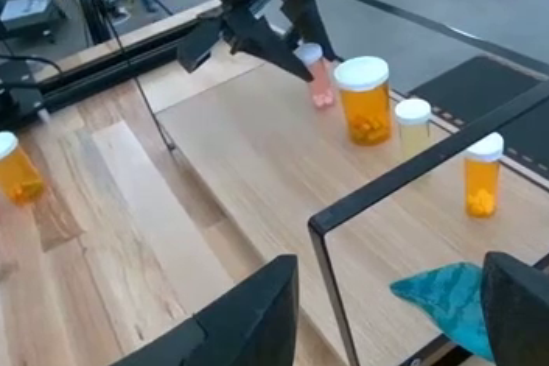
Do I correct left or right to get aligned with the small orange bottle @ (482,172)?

Right.

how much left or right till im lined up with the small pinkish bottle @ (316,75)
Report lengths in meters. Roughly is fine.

Left 0.04 m.

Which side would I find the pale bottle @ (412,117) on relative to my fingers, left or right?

Right.

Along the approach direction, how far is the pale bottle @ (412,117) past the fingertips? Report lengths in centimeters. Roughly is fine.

About 28 cm.

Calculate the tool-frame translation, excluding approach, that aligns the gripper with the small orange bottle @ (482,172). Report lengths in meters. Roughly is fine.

Right 0.08 m / down 0.06 m.

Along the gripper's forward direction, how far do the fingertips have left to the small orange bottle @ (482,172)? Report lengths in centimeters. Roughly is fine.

About 23 cm.

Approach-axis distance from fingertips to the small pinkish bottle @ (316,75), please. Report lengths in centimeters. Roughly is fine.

About 40 cm.

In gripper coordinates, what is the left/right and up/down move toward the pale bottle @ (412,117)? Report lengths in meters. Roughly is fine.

Right 0.04 m / down 0.03 m.

